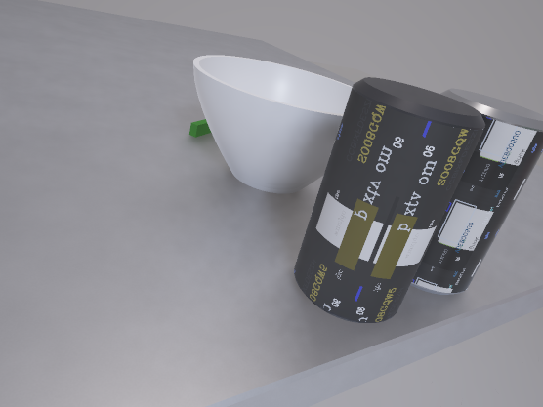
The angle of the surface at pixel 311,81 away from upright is 13 degrees.
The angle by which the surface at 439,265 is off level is 90 degrees.
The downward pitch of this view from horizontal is 27 degrees.
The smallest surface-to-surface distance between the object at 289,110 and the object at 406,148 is 1.6 inches.
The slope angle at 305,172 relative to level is 57 degrees.
